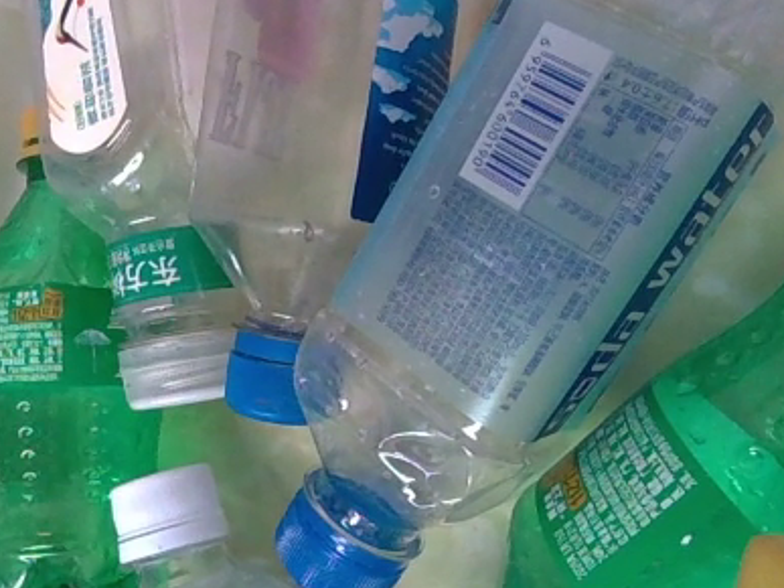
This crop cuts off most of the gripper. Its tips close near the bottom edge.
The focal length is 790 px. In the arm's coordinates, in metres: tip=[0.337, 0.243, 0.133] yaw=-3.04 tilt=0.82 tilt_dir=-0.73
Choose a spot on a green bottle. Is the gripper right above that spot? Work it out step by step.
Green bottle: at (766, 481)
Where the gripper would land: (549, 507)
Gap right in the image ~ 0.038 m
Gap up in the image ~ 0.007 m
Image right, in the arm's axes = (cos(yaw), sin(yaw)) = (cos(-3.04), sin(-3.04)) = (-0.995, -0.101)
Image up, in the arm's axes = (-sin(yaw), cos(yaw)) = (0.101, -0.995)
Move = gap right * image right + gap up * image up = 0.038 * (-0.995, -0.101) + 0.007 * (0.101, -0.995) = (-0.037, -0.011) m
Goal = tip + move = (0.337, 0.243) + (-0.037, -0.011) = (0.300, 0.232) m
Length of the move = sqrt((-0.037)**2 + (-0.011)**2) = 0.039 m
Lined up (within 0.02 m)? 0.039 >= 0.02, so no
